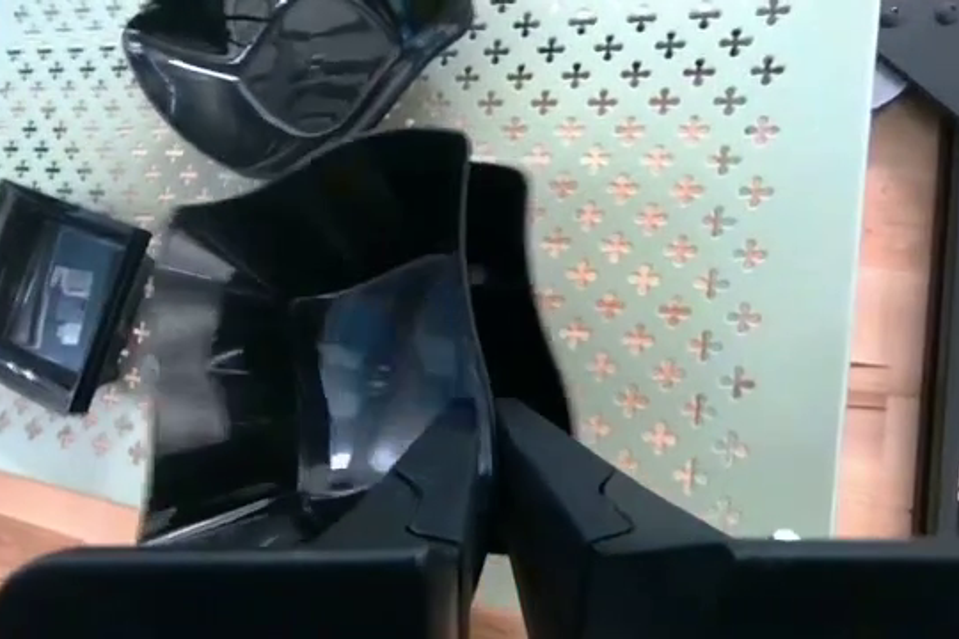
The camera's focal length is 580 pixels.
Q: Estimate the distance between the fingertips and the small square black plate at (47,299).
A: roughly 16.4 centimeters
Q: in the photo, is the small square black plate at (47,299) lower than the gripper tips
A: no
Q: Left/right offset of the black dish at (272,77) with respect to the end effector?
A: 6.2 centimeters left
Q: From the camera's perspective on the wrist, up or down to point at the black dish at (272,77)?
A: up
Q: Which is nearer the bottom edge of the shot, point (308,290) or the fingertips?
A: the fingertips
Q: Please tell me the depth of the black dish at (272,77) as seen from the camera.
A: roughly 18.1 centimeters
